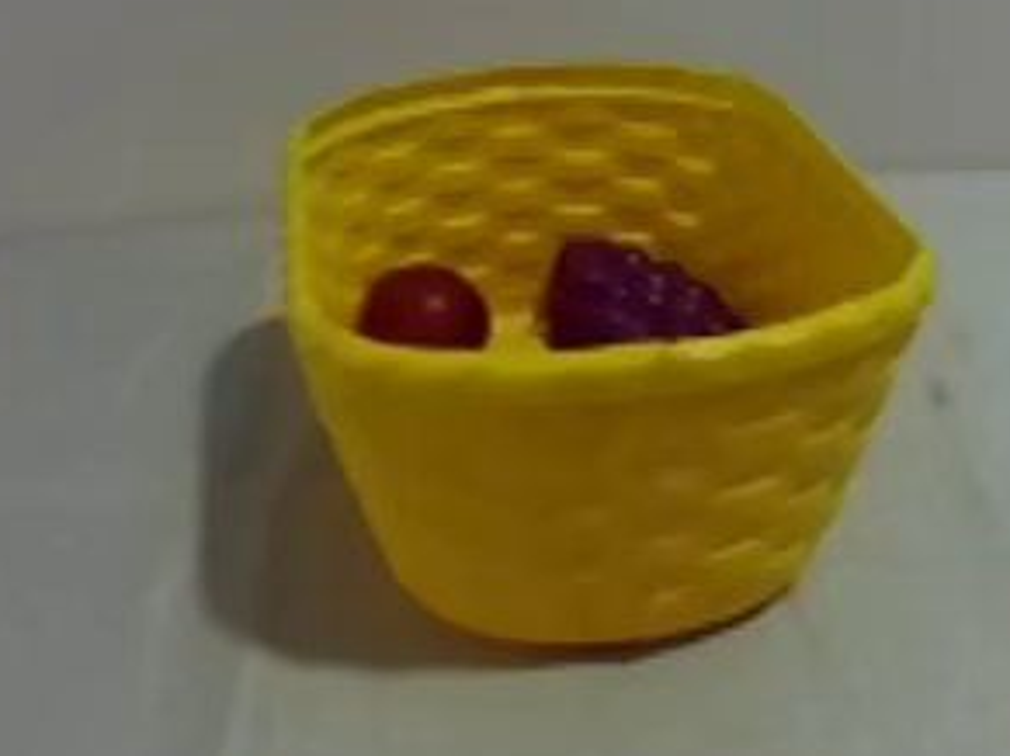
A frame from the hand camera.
Operator: The basket width? (Unit: centimetres)
Robot: 16.5
